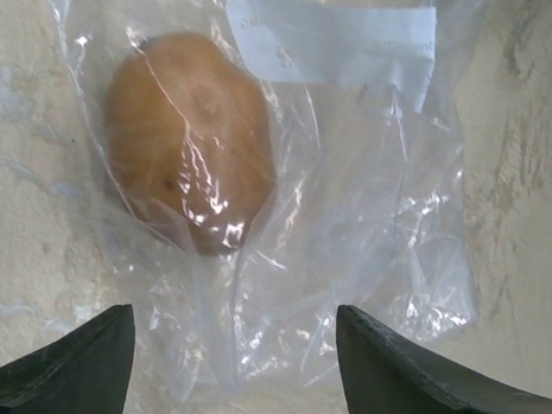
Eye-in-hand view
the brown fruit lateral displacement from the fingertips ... left by 16 mm
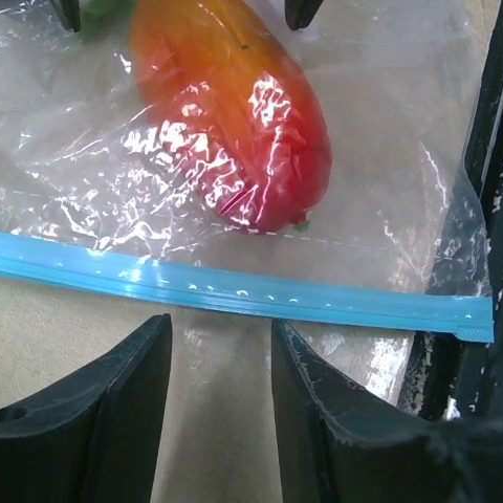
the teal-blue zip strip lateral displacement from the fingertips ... left by 65 mm
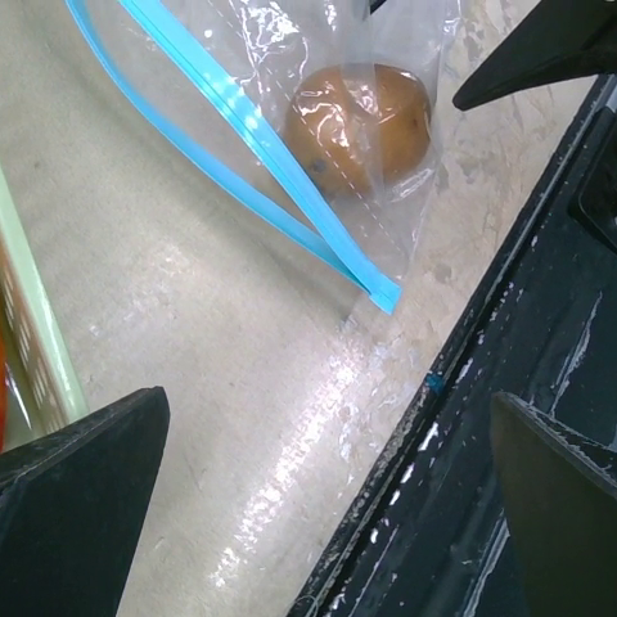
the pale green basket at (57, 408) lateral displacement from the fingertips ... left by 75 mm
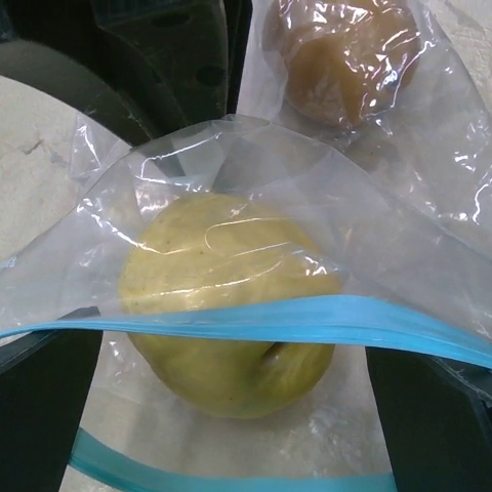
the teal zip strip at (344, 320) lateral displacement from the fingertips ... right by 28 mm
